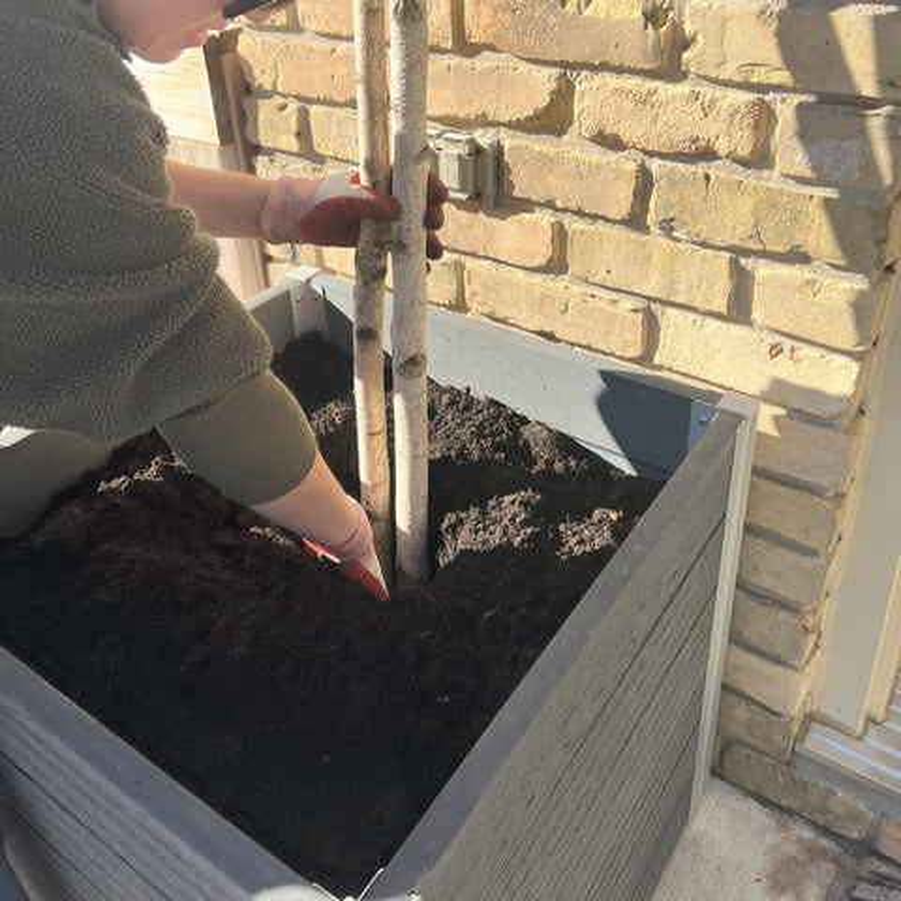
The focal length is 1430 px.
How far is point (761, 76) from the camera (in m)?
1.27
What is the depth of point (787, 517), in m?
1.47
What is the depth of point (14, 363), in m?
1.17
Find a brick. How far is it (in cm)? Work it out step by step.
Position in the image: (757, 363)
Endpoints: (659, 331), (855, 393)
Size in the image = √((855 − 659)² + (393 − 331)²) = 206 px
Actual size ≈ 20.3 cm
Distance = focal length × actual size / size in the image = 1430 × 20.3 / 206 = 140.9 cm
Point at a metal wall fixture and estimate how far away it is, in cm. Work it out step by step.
Position in the image: (464, 164)
Endpoints: (430, 128), (496, 201)
Size in the image = √((496 − 430)² + (201 − 128)²) = 98 px
Actual size ≈ 10.3 cm
Distance = focal length × actual size / size in the image = 1430 × 10.3 / 98 = 150.3 cm
